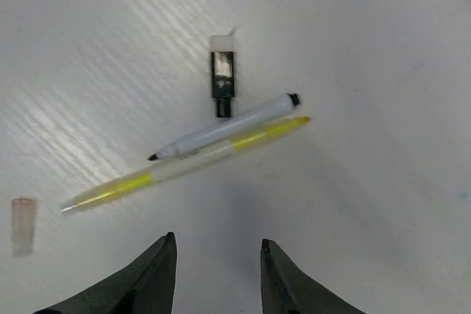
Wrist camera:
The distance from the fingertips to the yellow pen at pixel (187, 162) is three inches.
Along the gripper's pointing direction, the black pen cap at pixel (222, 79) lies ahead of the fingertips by four inches.
